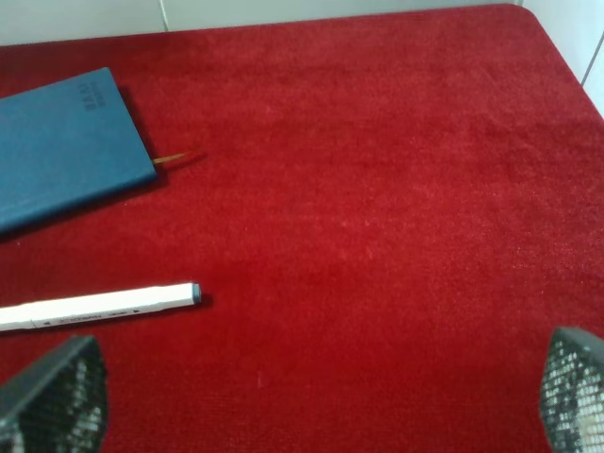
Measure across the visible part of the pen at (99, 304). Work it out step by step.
Actual span ≈ 1.7 cm
Edges: (98, 294), (101, 318)
Span in pixels = √((101 − 98)² + (318 − 294)²) = 24 px
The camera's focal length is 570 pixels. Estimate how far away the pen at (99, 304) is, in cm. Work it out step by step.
Depth = focal length × actual span / span in pixels = 570 × 1.7 / 24 = 40.4 cm
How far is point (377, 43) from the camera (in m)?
0.634
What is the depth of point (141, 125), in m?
0.551
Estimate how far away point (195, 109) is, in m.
0.565
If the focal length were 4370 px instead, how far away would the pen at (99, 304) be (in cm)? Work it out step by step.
Depth = focal length × actual span / span in pixels = 4370 × 1.7 / 24 = 309.5 cm
